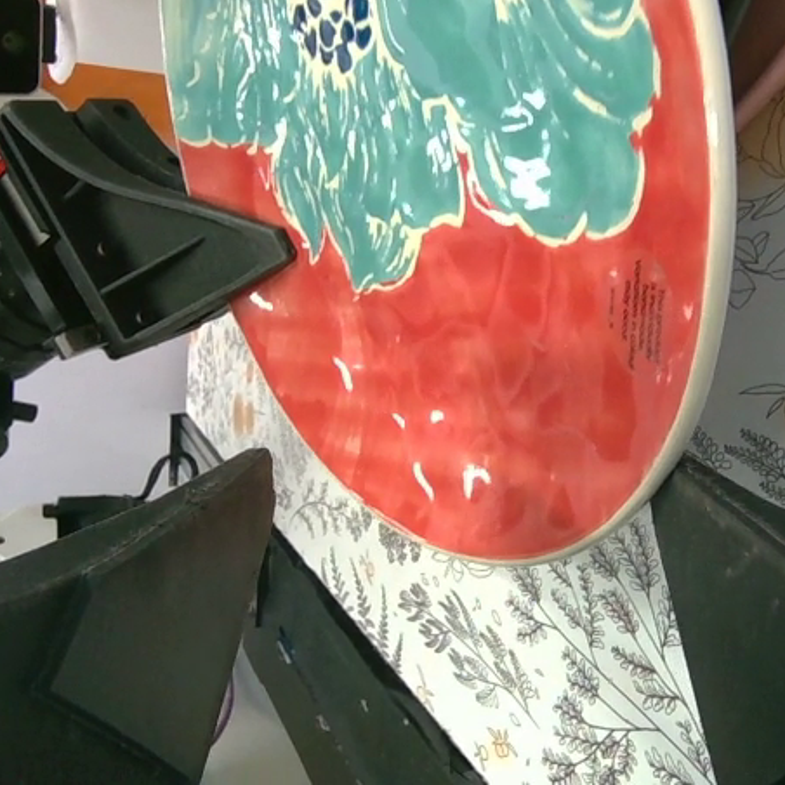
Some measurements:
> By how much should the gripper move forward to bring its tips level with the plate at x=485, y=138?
roughly 60 mm
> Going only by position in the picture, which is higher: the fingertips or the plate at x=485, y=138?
the plate at x=485, y=138
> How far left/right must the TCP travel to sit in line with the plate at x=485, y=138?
right by 5 mm
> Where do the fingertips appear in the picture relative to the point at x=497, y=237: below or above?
below
